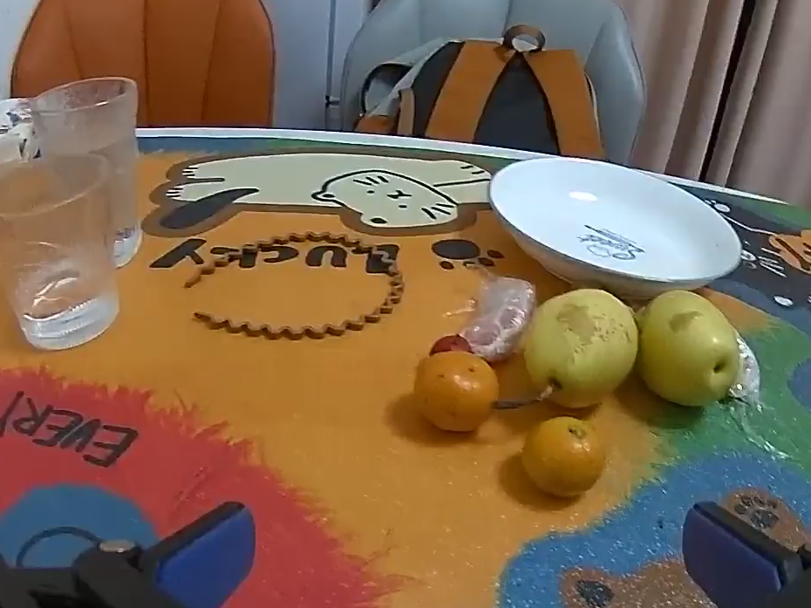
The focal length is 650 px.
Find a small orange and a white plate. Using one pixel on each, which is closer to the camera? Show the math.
Small orange: pixel (457, 387), depth ≈ 32.0 cm
White plate: pixel (611, 226), depth ≈ 54.6 cm
Compare the depths: 32.0 < 54.6
Answer: small orange
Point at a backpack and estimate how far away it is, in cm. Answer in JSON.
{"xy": [486, 92], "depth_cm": 88.5}
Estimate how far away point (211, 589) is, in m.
0.111
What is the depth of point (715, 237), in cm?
51.1
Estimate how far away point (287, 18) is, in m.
1.085
